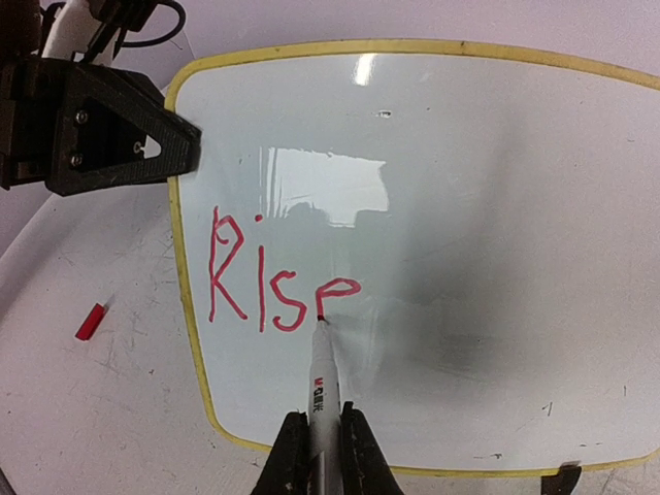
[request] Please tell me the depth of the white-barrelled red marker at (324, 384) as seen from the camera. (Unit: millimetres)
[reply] 102
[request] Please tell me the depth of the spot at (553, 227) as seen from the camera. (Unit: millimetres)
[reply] 115
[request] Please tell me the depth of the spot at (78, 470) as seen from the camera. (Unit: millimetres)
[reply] 212
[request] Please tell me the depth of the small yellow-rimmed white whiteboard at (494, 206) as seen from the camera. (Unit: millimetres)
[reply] 119
